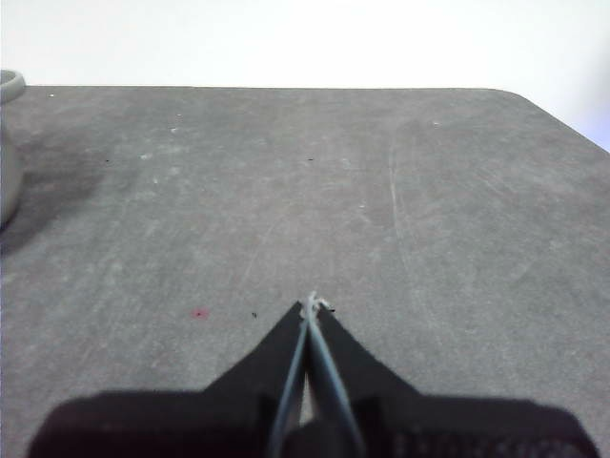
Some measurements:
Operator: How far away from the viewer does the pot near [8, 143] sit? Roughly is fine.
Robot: approximately 14 inches
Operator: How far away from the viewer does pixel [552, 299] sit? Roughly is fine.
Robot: approximately 12 inches
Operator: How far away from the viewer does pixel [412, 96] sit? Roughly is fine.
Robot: approximately 28 inches
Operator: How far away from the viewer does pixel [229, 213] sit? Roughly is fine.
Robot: approximately 16 inches
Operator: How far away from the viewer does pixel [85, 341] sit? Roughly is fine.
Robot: approximately 11 inches
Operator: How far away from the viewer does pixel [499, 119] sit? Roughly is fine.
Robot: approximately 25 inches
